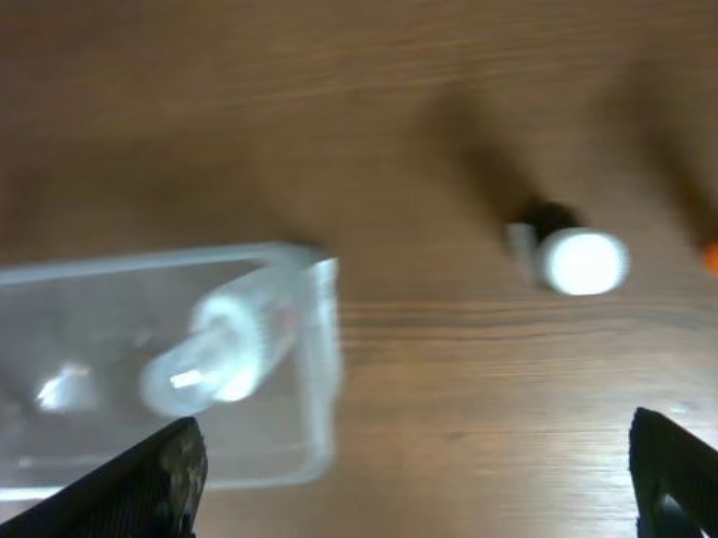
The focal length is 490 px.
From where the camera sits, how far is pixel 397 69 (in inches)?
12.59

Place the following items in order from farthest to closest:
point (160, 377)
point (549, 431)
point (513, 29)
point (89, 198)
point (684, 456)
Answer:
point (89, 198)
point (549, 431)
point (513, 29)
point (160, 377)
point (684, 456)

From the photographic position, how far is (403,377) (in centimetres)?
35.4

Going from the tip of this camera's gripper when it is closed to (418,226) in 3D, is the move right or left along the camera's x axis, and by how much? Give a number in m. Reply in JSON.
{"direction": "right", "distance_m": 0.034}

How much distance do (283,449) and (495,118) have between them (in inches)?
11.34

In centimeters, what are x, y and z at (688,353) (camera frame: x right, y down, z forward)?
(23.0, 5.9, 31.8)

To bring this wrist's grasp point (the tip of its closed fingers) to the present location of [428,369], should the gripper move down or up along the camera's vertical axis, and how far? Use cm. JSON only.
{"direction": "down", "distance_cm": 3.9}

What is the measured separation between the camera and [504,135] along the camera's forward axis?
1.033ft

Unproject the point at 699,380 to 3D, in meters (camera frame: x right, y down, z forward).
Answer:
(0.239, 0.078, 0.320)

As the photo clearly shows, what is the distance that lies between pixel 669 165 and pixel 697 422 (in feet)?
0.601

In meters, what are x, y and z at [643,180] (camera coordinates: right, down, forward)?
(0.189, -0.059, 0.305)

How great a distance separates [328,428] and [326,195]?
174 millimetres

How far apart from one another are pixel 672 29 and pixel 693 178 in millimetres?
96

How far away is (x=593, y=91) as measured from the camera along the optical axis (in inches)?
11.89

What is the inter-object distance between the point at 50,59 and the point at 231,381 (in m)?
0.276

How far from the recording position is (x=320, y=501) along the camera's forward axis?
15.03 inches

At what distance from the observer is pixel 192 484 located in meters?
0.094

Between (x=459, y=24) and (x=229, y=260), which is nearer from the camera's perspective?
(x=459, y=24)

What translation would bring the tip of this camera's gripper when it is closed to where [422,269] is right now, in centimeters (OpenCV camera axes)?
(3.8, -3.4, 24.4)

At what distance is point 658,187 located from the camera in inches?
11.98

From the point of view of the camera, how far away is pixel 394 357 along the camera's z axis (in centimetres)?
35.3

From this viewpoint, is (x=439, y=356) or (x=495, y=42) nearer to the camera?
(x=495, y=42)

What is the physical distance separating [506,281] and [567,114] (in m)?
0.118

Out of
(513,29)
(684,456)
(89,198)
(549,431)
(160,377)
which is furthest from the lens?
(89,198)

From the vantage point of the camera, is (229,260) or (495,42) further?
(229,260)

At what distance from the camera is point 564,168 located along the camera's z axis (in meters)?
0.312

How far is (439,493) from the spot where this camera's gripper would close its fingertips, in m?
0.308
